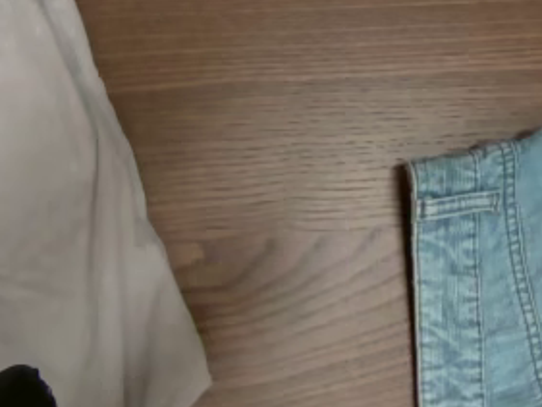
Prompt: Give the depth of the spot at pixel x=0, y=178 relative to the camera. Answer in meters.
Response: Around 0.329 m.

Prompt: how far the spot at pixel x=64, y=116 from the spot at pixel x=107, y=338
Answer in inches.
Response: Around 4.5 in.

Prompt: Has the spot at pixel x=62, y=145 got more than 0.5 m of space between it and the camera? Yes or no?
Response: No.

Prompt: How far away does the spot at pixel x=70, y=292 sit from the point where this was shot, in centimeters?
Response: Around 32.8 cm.

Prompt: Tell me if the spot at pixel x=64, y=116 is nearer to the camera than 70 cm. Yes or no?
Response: Yes.

